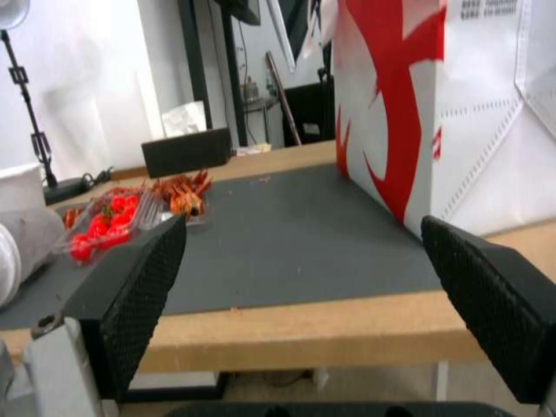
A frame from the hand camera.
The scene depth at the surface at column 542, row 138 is 24.9 centimetres.
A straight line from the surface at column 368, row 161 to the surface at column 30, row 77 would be 105.0 centimetres long.
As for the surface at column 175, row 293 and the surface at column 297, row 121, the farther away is the surface at column 297, row 121.
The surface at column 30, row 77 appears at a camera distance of 86.5 centimetres.
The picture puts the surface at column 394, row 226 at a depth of 31.3 centimetres.
